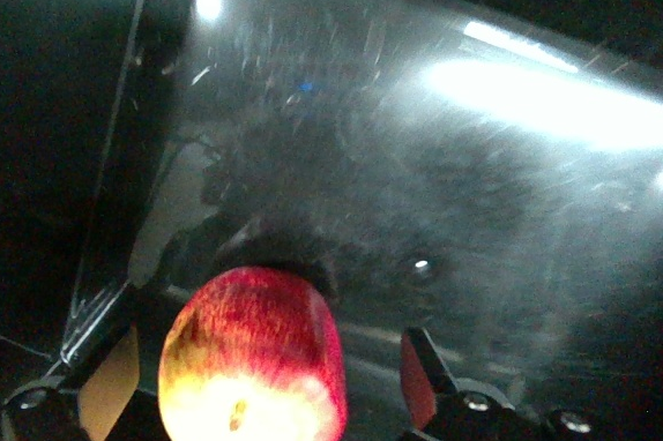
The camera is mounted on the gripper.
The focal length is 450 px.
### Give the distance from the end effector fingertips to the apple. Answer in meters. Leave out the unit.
0.025

